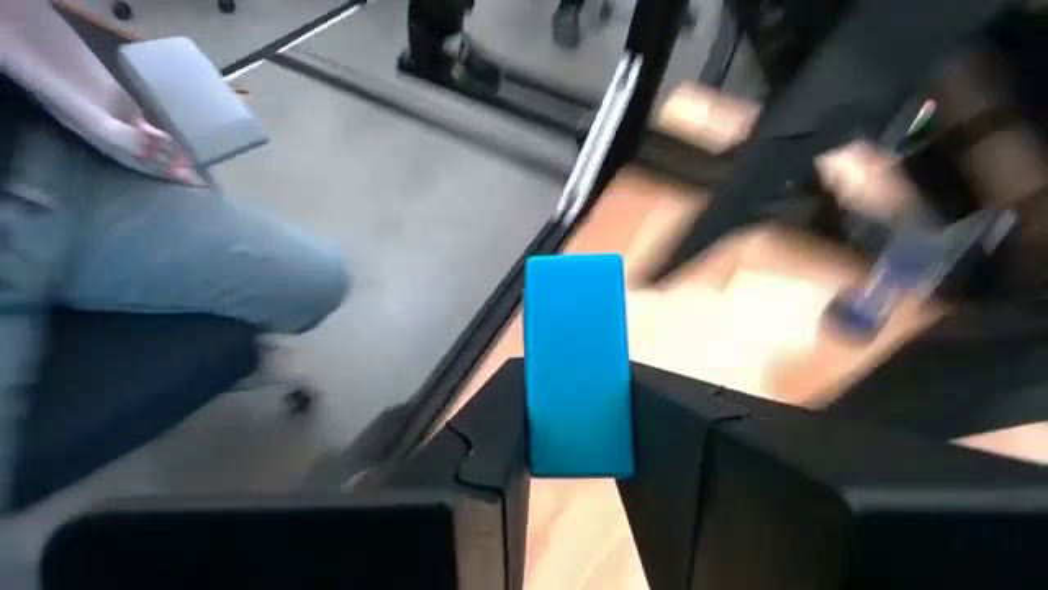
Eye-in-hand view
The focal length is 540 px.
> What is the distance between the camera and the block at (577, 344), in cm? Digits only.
8.6
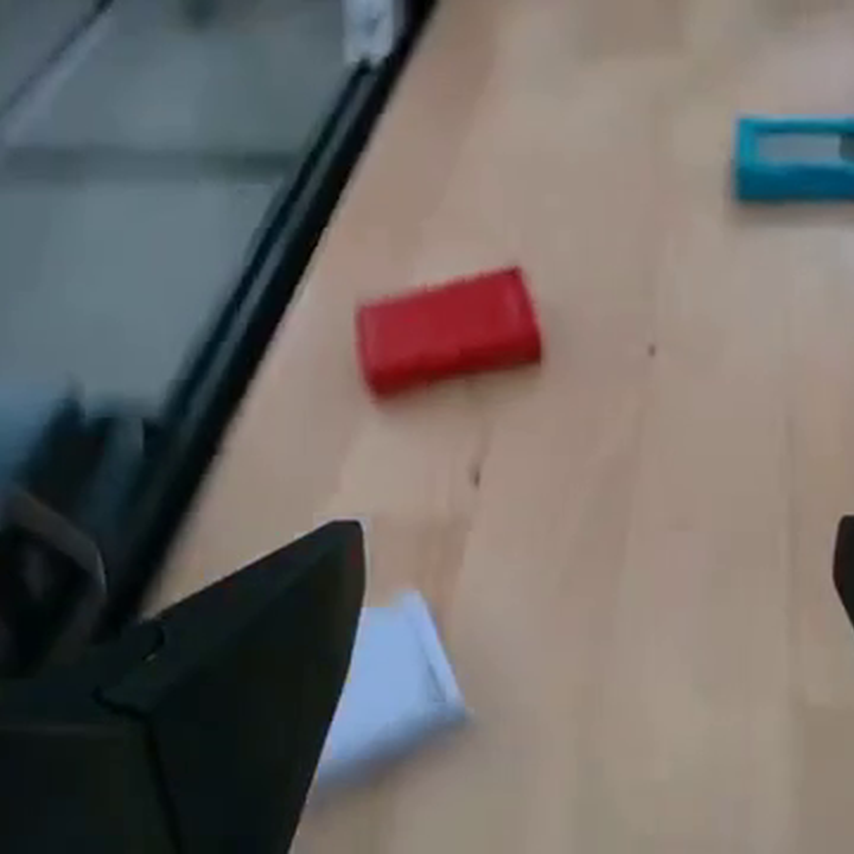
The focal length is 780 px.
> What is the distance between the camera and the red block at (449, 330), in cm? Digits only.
26.2
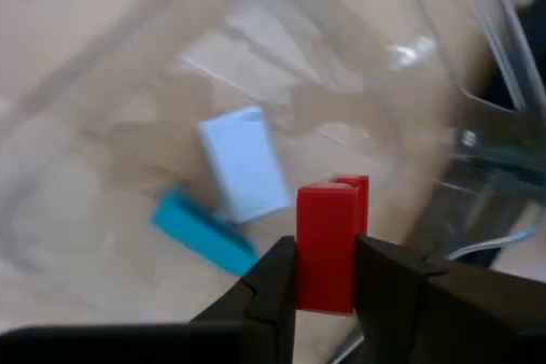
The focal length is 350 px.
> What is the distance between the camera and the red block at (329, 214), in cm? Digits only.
9.4
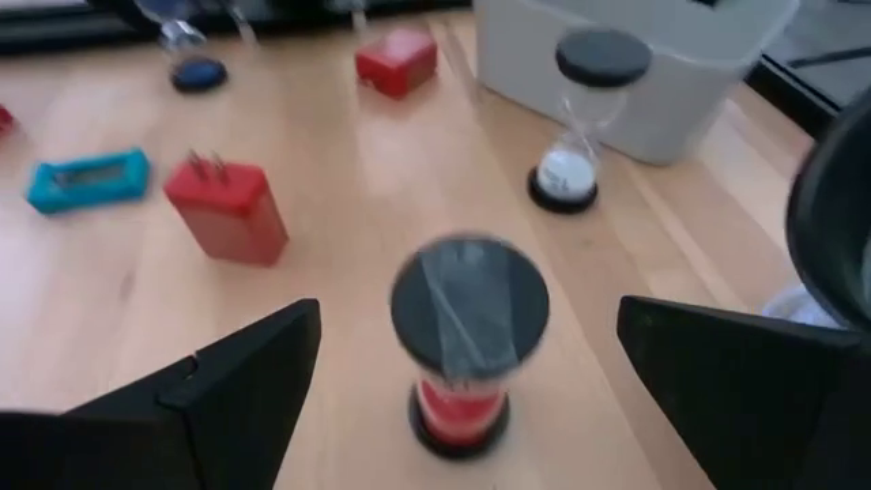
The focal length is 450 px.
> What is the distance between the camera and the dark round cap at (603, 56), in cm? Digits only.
21.7
